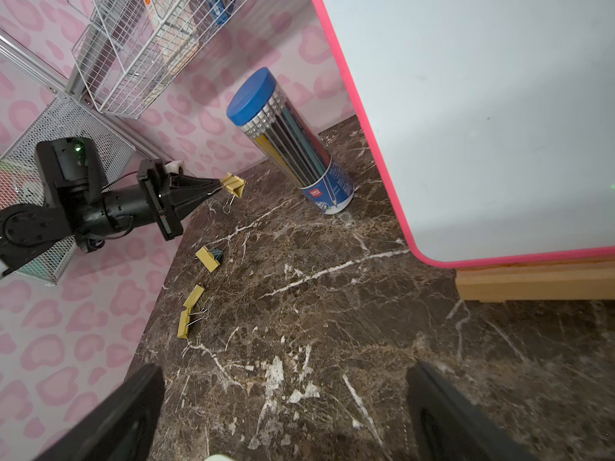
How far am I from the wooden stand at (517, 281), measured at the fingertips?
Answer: Approximately 18.3 centimetres.
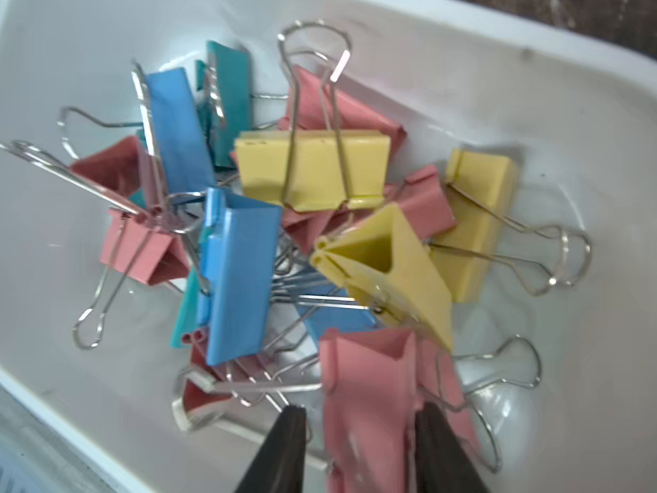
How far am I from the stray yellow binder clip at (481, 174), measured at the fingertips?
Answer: Approximately 8.7 centimetres.
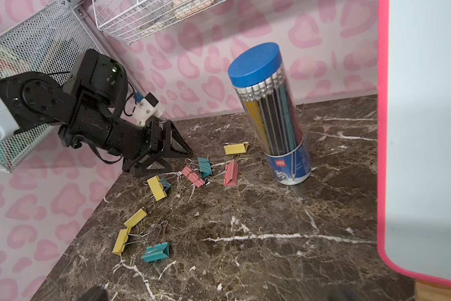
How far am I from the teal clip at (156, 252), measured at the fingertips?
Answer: Approximately 36.0 centimetres.
